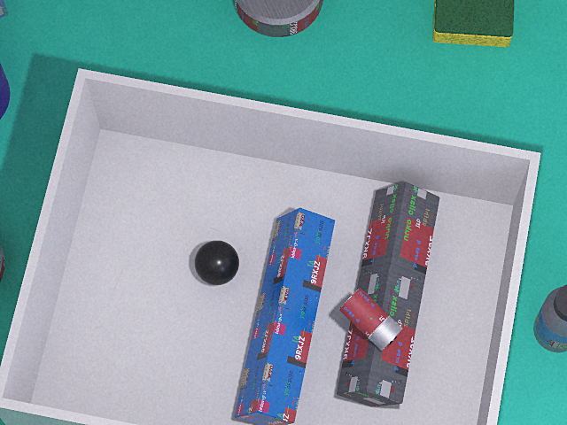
> I'm wondering how far the battery at (x=370, y=319) is from the point at (x=73, y=67).
1.3 ft.
> Looking at this photo, what's the depth of the box at (x=285, y=319)?
4.7 ft.
> Give me the depth of the battery at (x=370, y=319).
4.6 ft.
> Looking at this photo, what's the depth of the point at (x=120, y=320)?
4.9 ft.
> Calculate the distance from the box at (x=285, y=319) to the point at (x=174, y=268).
0.4 ft.
> Is the ball at (x=216, y=262) more than 3 ft from where the picture was taken?
Yes.
> For this image, determine the depth of the point at (x=73, y=67).
5.1 ft.
